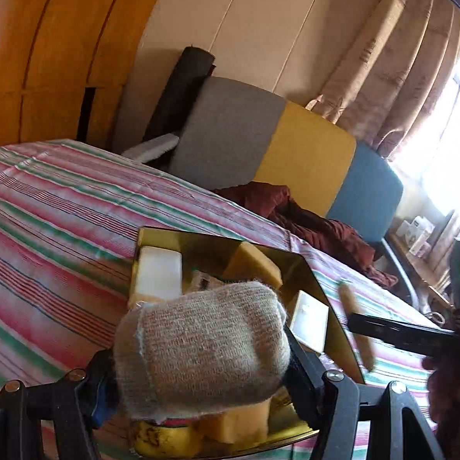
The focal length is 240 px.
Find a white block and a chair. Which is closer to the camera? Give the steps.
White block: at (158, 272), depth ≈ 30.2 cm
Chair: at (303, 147), depth ≈ 88.8 cm
Compare the depths: 30.2 < 88.8
Answer: white block
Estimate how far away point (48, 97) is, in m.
0.597
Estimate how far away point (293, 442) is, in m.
0.156
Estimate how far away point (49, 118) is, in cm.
67.7
